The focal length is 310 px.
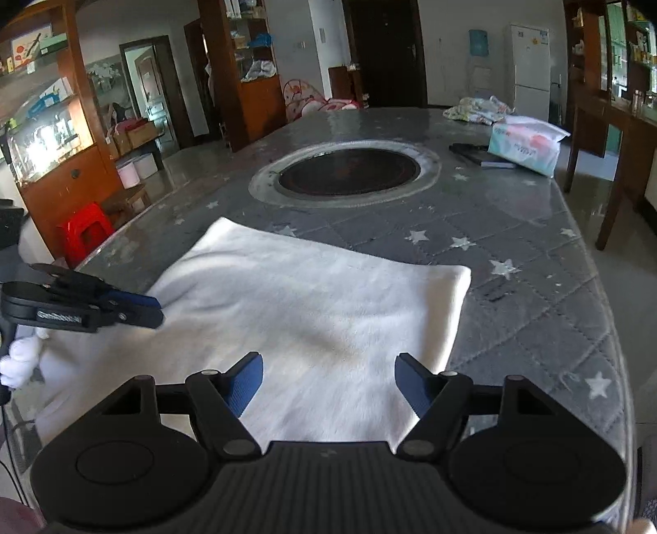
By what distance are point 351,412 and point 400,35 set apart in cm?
466.8

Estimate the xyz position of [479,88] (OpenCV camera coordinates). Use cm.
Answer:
(199.8, -258.4, 304.7)

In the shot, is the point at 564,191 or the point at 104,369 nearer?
the point at 104,369

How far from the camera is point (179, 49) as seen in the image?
10.417 ft

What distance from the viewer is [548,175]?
14.50 inches

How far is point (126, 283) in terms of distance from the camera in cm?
31.6

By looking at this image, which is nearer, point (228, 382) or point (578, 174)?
point (228, 382)

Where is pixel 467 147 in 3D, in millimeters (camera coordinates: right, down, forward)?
(260, -253, 483)

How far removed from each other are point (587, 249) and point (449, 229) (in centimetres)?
17.0

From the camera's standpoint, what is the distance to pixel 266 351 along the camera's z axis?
209 millimetres

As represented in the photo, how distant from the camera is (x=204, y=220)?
0.40 meters

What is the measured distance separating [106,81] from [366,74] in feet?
12.41

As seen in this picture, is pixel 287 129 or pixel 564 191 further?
pixel 564 191

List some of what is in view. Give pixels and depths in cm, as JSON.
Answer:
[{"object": "tissue pack", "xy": [528, 148], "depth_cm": 36.9}, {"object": "red stool", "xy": [84, 232], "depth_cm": 135.9}]

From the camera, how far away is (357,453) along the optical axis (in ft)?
0.17

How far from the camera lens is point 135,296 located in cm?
22.7

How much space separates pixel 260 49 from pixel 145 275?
3.95 metres

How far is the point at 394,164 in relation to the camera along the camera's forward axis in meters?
0.47
